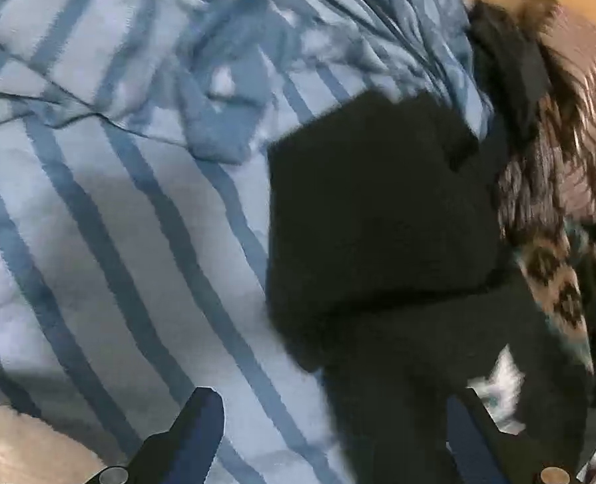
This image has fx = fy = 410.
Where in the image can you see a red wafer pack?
I don't see the red wafer pack anywhere in the frame.
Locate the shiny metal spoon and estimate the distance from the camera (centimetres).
I can't see the shiny metal spoon here.
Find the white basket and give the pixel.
I can't spot any white basket.
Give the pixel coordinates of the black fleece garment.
(386, 231)
